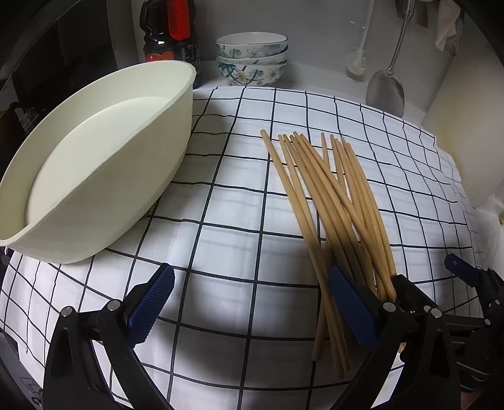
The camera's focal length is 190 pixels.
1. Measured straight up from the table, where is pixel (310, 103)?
~15 mm.
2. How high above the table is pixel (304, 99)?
~17 mm.
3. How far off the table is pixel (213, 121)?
~0 mm.
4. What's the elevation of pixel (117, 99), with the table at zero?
~32 mm.
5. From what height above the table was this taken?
~136 mm.
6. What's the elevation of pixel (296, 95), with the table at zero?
~19 mm.
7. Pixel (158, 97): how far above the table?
~25 mm.
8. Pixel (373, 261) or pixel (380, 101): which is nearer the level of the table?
Pixel (373, 261).
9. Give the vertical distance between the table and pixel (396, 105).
~46 mm.
